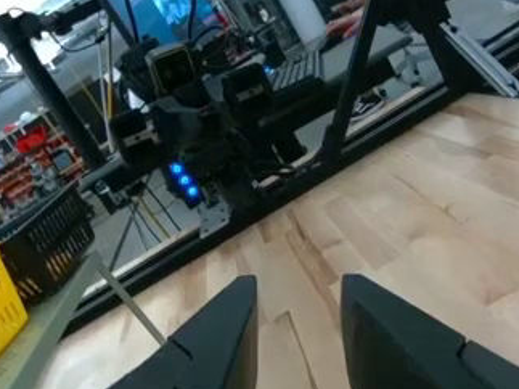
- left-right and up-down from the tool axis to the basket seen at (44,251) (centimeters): left 17.1, down 11.5
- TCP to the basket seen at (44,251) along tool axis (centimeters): 26.2
